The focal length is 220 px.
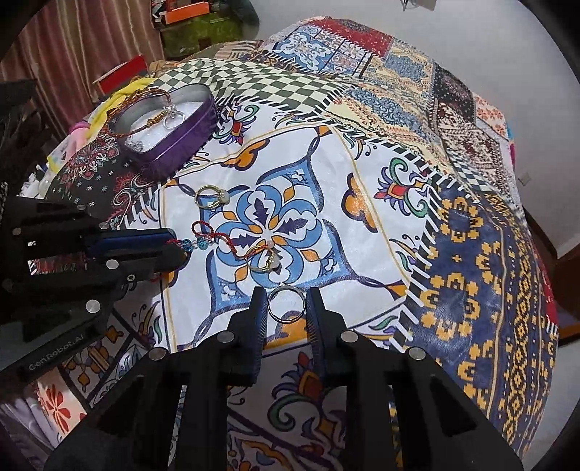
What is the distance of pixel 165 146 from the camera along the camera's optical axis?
5.62 inches

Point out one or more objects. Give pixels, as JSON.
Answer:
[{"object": "silver ring", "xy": [286, 303]}]

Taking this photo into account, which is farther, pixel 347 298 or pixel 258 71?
pixel 258 71

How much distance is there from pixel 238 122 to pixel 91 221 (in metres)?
0.139

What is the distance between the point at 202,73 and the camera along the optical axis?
0.227 metres

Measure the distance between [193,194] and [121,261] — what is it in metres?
0.078

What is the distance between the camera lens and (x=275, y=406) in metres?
0.085

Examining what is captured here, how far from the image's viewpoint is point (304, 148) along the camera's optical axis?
6.00 inches

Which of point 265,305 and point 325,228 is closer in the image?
point 265,305

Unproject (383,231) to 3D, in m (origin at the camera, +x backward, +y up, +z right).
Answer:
(-0.136, 0.005, 0.066)

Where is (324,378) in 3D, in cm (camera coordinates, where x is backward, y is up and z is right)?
(-6.5, -4.8, 1.5)

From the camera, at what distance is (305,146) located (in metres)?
0.152

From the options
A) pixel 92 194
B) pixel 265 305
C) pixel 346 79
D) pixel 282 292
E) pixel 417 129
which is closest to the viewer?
pixel 265 305

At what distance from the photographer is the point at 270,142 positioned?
0.515 ft

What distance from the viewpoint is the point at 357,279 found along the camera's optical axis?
0.418 feet

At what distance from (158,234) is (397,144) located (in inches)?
7.36

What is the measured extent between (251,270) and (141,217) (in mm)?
95

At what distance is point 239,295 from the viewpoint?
5.00 inches
